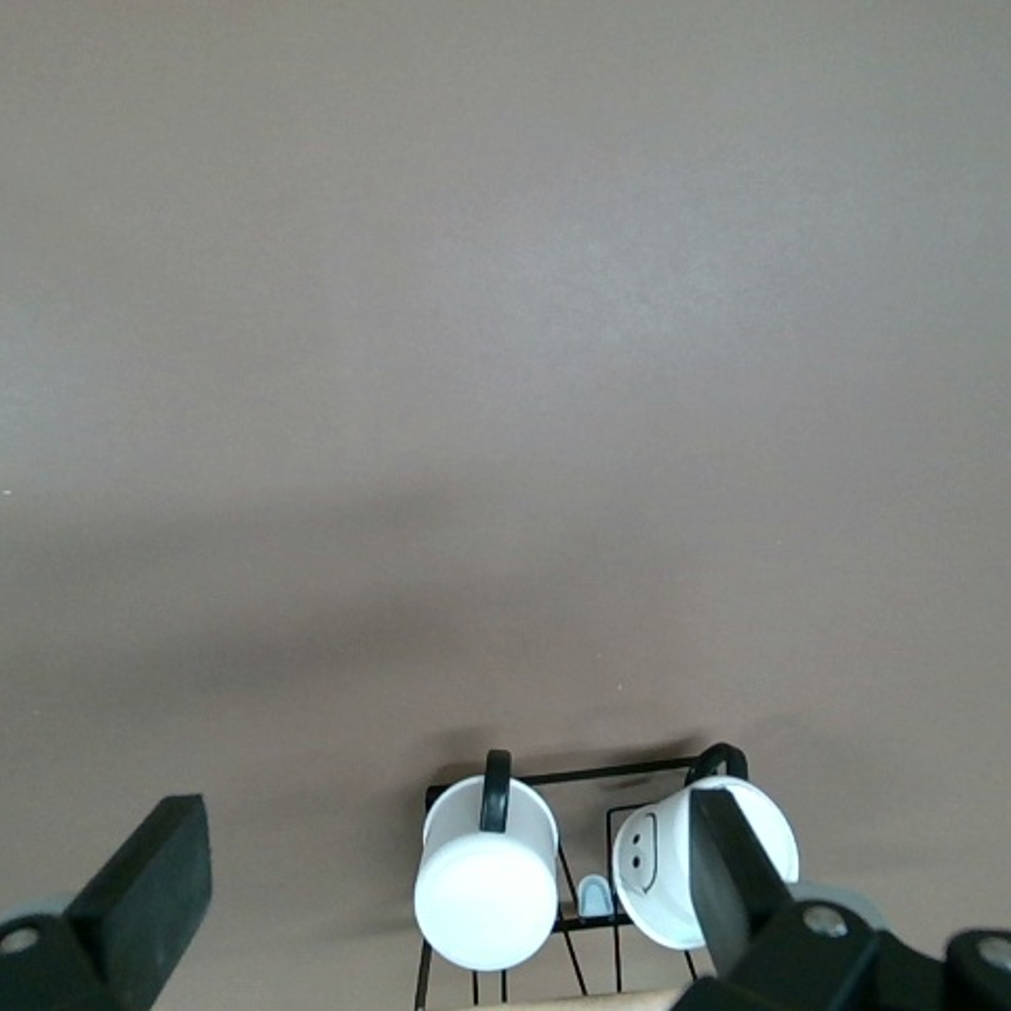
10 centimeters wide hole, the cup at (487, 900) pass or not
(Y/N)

Y.

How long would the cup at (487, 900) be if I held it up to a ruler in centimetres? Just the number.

12.3

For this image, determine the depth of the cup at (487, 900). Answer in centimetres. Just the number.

48.7

